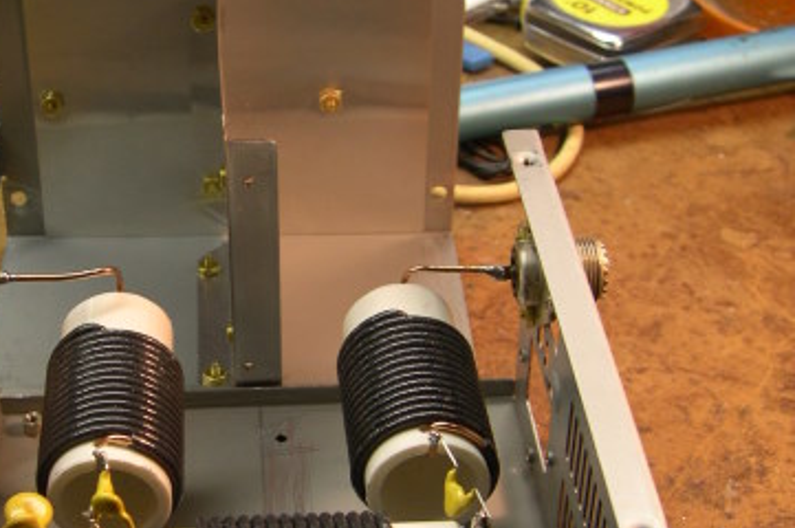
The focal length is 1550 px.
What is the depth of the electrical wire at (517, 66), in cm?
56.4
